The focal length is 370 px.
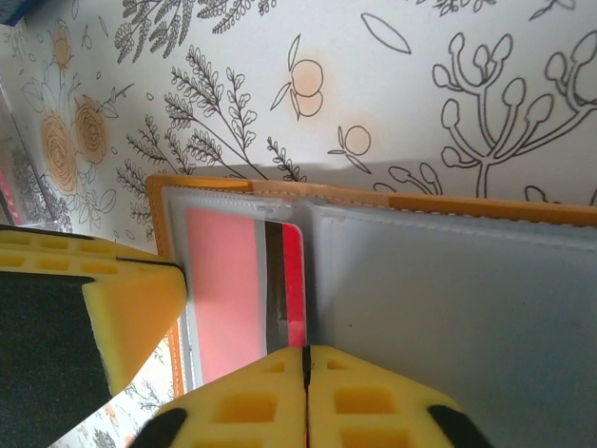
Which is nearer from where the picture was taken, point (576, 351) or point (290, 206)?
point (576, 351)

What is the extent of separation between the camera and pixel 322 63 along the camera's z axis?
0.286 ft

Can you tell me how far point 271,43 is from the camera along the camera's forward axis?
0.310 ft

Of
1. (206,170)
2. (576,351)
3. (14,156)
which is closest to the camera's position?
(576,351)

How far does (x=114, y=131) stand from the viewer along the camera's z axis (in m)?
0.152

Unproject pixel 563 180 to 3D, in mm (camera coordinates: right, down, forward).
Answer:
(47, -8, 64)

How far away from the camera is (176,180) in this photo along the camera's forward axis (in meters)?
0.130

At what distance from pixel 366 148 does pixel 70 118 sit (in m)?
0.154

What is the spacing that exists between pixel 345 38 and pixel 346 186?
0.110 ft

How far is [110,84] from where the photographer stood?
14.5 centimetres

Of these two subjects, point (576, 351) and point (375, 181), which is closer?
point (576, 351)

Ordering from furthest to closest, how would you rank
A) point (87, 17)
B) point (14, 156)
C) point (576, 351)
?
point (14, 156)
point (87, 17)
point (576, 351)

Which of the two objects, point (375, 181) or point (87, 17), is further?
point (87, 17)

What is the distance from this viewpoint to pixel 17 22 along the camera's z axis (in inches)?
7.15

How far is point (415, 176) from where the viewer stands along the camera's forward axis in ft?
0.263

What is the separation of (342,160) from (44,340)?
3.46 inches

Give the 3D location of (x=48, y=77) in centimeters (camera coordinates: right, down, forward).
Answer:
(-12.1, -7.0, 17.7)

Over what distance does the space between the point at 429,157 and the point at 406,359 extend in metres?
0.046

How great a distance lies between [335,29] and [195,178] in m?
0.065

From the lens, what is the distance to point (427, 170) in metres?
0.078

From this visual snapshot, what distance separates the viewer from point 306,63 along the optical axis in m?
0.090

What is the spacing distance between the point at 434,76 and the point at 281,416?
6.9cm

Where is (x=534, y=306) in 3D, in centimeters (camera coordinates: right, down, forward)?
(4.3, 1.5, 6.6)
